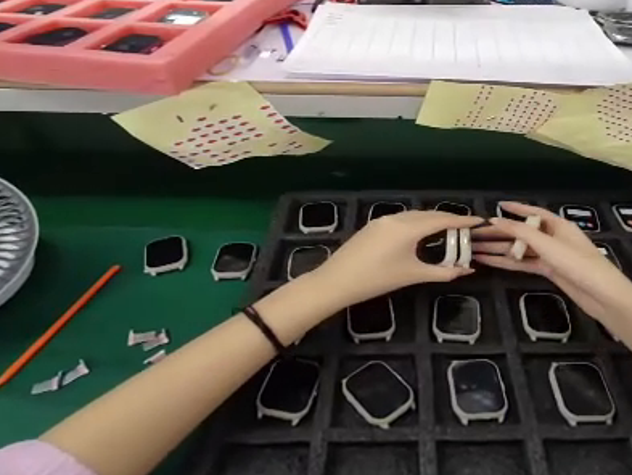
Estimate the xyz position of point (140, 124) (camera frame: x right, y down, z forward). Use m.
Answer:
(-0.158, -0.133, 0.481)

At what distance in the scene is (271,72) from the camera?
41.0cm

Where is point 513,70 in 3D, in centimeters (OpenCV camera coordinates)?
(16.0, -17.2, 37.3)

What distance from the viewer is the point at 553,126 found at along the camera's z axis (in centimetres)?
40.5

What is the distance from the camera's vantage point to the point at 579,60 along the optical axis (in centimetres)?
38.0

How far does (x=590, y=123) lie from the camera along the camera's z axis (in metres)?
0.396

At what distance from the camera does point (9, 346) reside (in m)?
0.543

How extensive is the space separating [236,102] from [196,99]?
0.033m

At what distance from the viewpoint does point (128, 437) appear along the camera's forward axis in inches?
14.02

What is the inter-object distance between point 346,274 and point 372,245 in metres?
0.033

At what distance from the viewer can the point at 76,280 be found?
0.585 metres

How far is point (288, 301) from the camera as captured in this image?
0.405m

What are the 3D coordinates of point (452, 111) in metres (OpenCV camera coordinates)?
(0.111, -0.131, 0.400)

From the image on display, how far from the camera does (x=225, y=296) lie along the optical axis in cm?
55.4

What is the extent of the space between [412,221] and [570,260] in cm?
12.7
